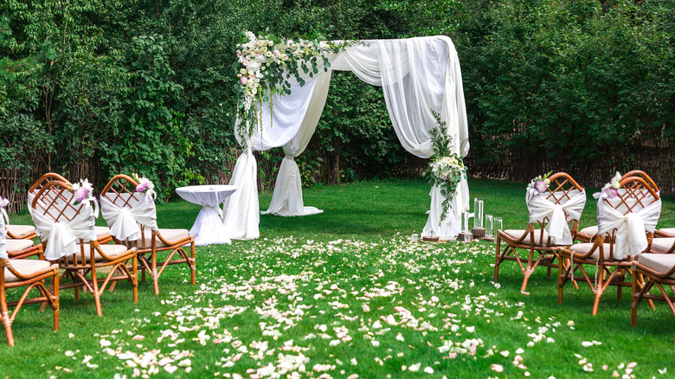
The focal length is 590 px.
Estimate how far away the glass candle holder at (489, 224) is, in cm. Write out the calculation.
Edge pixels: (489, 214), (489, 238)
Actual size ≈ 29.6 cm
Size in pixels = 238 - 214 = 24 px
Distance = focal length * actual size / size in pixels = 590 * 29.6 / 24 = 727.7 cm
